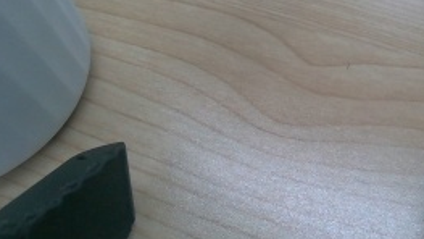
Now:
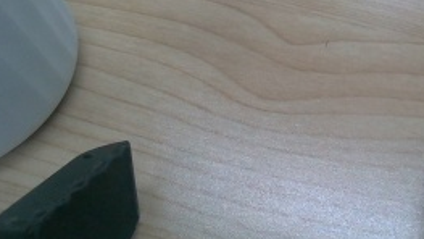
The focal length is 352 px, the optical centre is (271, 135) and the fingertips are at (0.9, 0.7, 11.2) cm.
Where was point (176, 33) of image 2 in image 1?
[192, 47]
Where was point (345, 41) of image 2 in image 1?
[368, 64]
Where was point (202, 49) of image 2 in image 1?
[218, 66]
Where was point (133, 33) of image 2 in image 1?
[147, 45]
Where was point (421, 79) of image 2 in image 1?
out of view
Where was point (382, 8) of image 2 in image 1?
[409, 30]
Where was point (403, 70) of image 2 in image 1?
out of view
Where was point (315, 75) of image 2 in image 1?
[335, 99]
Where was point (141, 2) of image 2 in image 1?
[157, 12]
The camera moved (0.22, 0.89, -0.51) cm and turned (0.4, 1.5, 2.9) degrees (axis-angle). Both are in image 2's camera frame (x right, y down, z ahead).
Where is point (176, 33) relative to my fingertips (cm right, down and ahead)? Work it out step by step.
Match in image 1: (192, 47)
Lens distortion: small
With the camera's turn undone = (192, 47) rotated by (-0.4, -1.5, -2.9) degrees = (178, 53)
Disparity in y = 53 - 33 = 20 px
Pixels from centre = 53 - 135 = -82 px
Depth = (focal length * move down - pixels from centre * move ahead) / disparity = (352 * 0.89 - (-82) * (-0.51)) / 20 = (313.28 - 41.82) / 20 = 271.46 / 20 = 13.6 cm
Right of the camera = (x - centre x) * depth / focal length = (176 - 271) * 13.6 / 352 = -3.7 cm
Down from the camera = (y - centre y) * depth / focal length = (33 - 135) * 13.6 / 352 = -3.9 cm
Offset = (right, down, depth) - fingertips = (-3.7, -3.9, 13.6) - (0.9, 0.7, 11.2) = (-4.6, -4.6, 2.4) cm
Between the fingers? no
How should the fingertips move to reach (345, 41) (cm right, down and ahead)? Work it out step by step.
Match in image 1: (368, 64)
Lens distortion: small
With the camera's turn undone = (368, 64) rotated by (-0.4, -1.5, -2.9) degrees = (354, 62)
Disparity in y = 62 - 41 = 21 px
Pixels from centre = 62 - 135 = -73 px
Depth = (focal length * move down - pixels from centre * move ahead) / disparity = (352 * 0.89 - (-73) * (-0.51)) / 21 = (313.28 - 37.23) / 21 = 276.05 / 21 = 13.1 cm
Right of the camera = (x - centre x) * depth / focal length = (345 - 271) * 13.1 / 352 = 2.8 cm
Down from the camera = (y - centre y) * depth / focal length = (41 - 135) * 13.1 / 352 = -3.5 cm
Offset = (right, down, depth) - fingertips = (2.8, -3.5, 13.1) - (0.9, 0.7, 11.2) = (1.9, -4.2, 1.9) cm
Between the fingers? no
